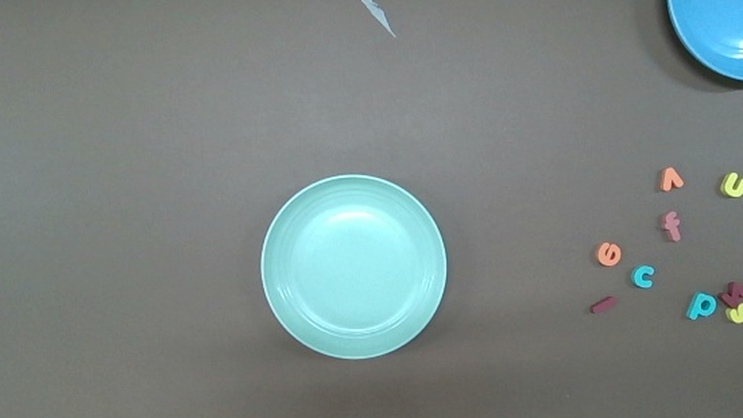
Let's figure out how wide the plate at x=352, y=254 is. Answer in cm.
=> 19.5
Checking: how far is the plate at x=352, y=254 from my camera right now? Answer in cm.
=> 57.2
